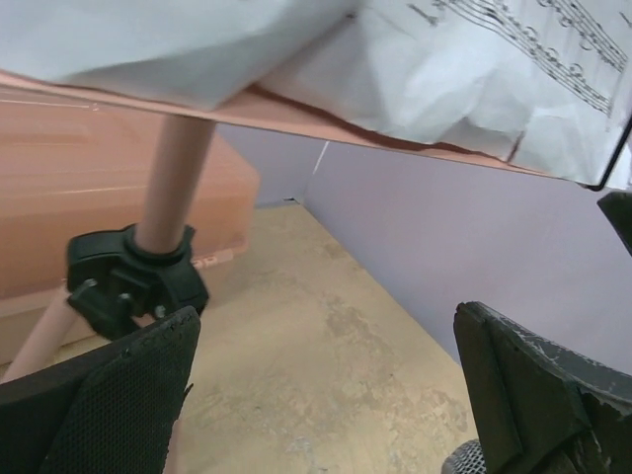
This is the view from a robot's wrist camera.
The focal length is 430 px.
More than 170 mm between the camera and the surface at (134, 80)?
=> no
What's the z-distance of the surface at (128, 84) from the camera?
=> roughly 74 mm
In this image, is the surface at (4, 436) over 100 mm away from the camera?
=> no
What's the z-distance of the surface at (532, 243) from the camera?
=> roughly 638 mm
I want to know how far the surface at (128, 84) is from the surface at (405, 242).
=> roughly 755 mm
